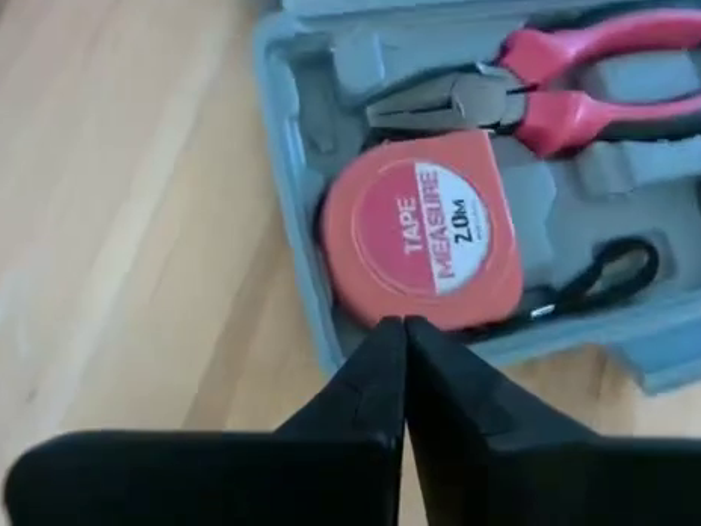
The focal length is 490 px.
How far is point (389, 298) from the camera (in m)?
0.137
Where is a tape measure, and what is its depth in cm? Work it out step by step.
Position in the image: (419, 228)
Endpoints: (327, 256), (510, 219)
Size in pixels = √((510 − 327)² + (256 − 219)²) = 187 px
True size ≈ 5.6 cm
Distance = focal length × true size ÷ size in pixels = 490 × 5.6 ÷ 187 = 14.7 cm
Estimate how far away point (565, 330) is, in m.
0.152
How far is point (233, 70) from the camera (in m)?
0.173
